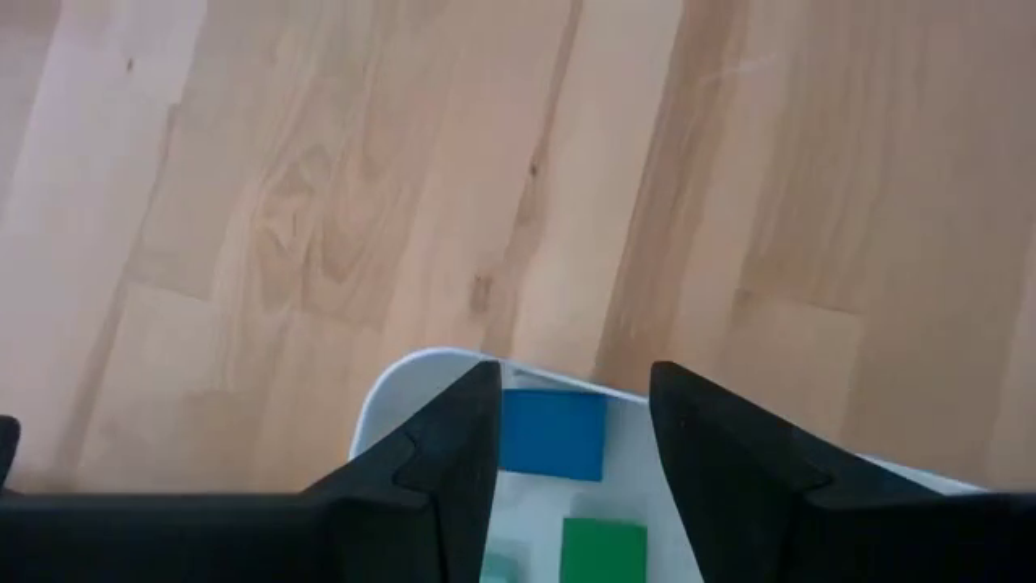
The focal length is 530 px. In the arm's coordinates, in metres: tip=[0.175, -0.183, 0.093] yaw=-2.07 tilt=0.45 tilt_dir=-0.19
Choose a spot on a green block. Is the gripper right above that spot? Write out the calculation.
Green block: at (602, 544)
Spot straight below the gripper: (586, 363)
Offset right in the image ~ 0.007 m
Offset up in the image ~ -0.070 m
Image right, in the arm's axes = (cos(yaw), sin(yaw)) = (cos(-2.07), sin(-2.07)) = (-0.479, -0.878)
Image up, in the arm's axes = (-sin(yaw), cos(yaw)) = (0.878, -0.479)
Move = offset right * image right + offset up * image up = 0.007 * (-0.479, -0.878) + (-0.070) * (0.878, -0.479) = (-0.065, 0.027) m
Goal = tip + move = (0.175, -0.183) + (-0.065, 0.027) = (0.110, -0.156) m
Length of the move = sqrt((-0.065)**2 + 0.027**2) = 0.070 m
Lined up (within 0.02 m)? 0.070 >= 0.02, so no
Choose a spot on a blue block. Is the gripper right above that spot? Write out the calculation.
Blue block: at (552, 436)
Spot straight below the gripper: (586, 363)
Offset right in the image ~ -0.011 m
Offset up in the image ~ -0.025 m
Image right, in the arm's axes = (cos(yaw), sin(yaw)) = (cos(-2.07), sin(-2.07)) = (-0.479, -0.878)
Image up, in the arm's axes = (-sin(yaw), cos(yaw)) = (0.878, -0.479)
Move = offset right * image right + offset up * image up = -0.011 * (-0.479, -0.878) + (-0.025) * (0.878, -0.479) = (-0.017, 0.022) m
Goal = tip + move = (0.175, -0.183) + (-0.017, 0.022) = (0.158, -0.161) m
Length of the move = sqrt((-0.017)**2 + 0.022**2) = 0.028 m
Lined up (within 0.02 m)? 0.028 >= 0.02, so no
